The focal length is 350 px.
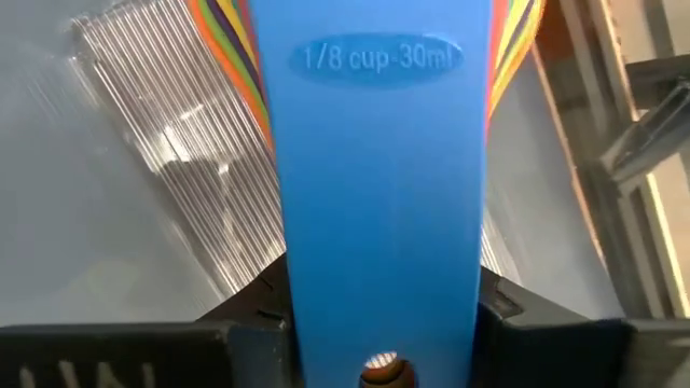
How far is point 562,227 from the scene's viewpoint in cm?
20.2

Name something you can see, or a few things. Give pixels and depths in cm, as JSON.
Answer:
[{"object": "blue measuring cup", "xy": [378, 163], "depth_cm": 5.6}]

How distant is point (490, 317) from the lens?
6.2 cm

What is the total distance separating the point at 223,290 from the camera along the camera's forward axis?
16.6cm

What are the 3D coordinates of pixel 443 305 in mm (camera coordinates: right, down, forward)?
(18, 19, 62)

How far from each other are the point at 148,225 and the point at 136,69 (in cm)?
6.7

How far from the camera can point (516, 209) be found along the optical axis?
0.196m

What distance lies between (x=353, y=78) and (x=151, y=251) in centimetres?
14.3

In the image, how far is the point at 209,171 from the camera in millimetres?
157

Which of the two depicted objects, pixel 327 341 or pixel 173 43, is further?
pixel 173 43

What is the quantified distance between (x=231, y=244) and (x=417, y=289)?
121 millimetres

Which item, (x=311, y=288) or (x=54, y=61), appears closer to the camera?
(x=311, y=288)

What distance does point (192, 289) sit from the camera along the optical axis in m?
0.163

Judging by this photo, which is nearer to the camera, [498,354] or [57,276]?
[498,354]

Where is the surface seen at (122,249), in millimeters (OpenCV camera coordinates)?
(-97, 24, 155)

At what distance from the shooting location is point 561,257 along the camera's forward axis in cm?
20.6

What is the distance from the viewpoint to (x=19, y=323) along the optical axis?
5.88 inches

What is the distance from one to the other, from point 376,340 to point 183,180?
123 mm
